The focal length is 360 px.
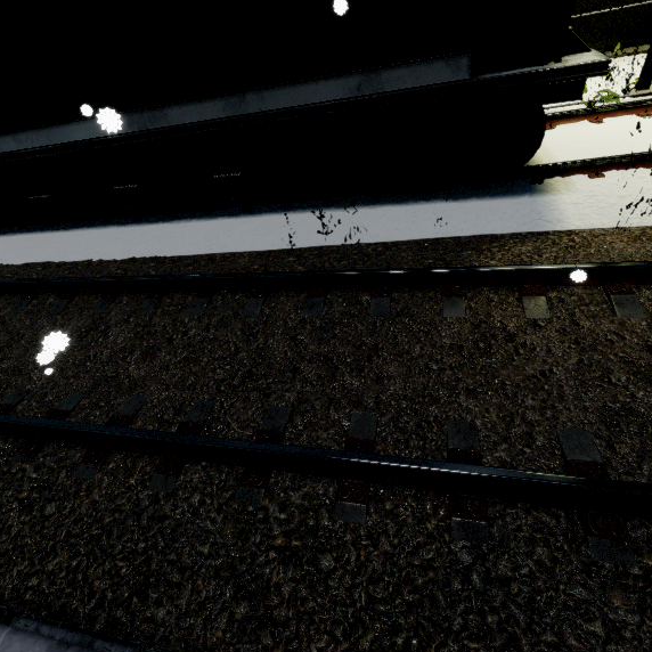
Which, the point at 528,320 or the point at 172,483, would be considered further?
the point at 528,320

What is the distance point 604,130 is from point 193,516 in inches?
306

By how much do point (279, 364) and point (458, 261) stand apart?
231 cm

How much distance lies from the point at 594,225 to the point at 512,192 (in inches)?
43.3

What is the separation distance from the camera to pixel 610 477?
7.47 feet

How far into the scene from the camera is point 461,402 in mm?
2838

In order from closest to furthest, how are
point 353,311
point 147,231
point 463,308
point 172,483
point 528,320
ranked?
1. point 172,483
2. point 528,320
3. point 463,308
4. point 353,311
5. point 147,231

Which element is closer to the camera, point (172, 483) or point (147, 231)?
point (172, 483)

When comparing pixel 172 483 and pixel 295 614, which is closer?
pixel 295 614

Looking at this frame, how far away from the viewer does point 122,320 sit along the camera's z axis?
14.6ft

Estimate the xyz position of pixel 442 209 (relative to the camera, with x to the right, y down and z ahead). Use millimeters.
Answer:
(1588, -1591, 4946)

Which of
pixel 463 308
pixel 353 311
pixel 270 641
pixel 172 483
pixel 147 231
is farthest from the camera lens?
pixel 147 231

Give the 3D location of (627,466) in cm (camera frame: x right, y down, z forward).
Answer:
(189, 88, 230)

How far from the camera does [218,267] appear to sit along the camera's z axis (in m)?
4.97

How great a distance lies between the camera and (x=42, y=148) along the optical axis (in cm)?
570

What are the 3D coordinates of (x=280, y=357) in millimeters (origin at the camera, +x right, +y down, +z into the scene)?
(-436, 302, 3532)

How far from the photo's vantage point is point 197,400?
10.9 ft

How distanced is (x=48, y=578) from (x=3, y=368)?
2.73 metres

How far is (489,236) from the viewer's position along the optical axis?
4.54m

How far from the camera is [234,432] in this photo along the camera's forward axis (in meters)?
2.99

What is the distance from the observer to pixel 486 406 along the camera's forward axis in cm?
278

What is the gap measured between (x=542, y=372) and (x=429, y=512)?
4.82ft

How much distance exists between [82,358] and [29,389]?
0.56m
